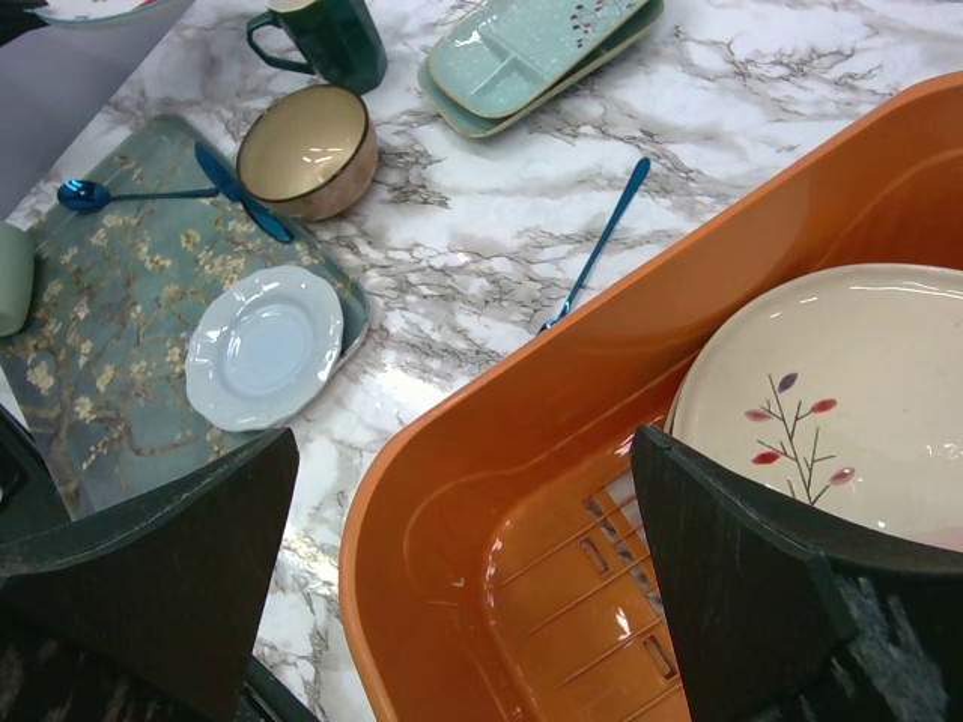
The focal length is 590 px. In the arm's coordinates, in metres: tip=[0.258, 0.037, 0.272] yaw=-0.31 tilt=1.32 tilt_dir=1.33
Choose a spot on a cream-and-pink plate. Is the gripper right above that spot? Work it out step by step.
Cream-and-pink plate: pixel (823, 394)
Going straight down, the gripper lands at: (583, 558)
Gap right in the picture ≈ 0.136 m
Gap up in the picture ≈ 0.067 m
Picture right, in the arm's axes = (cos(yaw), sin(yaw)) = (cos(-0.31), sin(-0.31)) = (0.952, -0.305)
Picture up, in the arm's axes = (-sin(yaw), cos(yaw)) = (0.305, 0.952)
Move = gap right × picture right + gap up × picture up = 0.136 × (0.952, -0.305) + 0.067 × (0.305, 0.952) = (0.150, 0.022) m
Target = tip + move = (0.258, 0.037) + (0.150, 0.022) = (0.408, 0.059) m
Length of the move = √(0.150² + 0.022²) = 0.152 m
Lined up (within 0.02 m)? 0.152 ≥ 0.02, so no
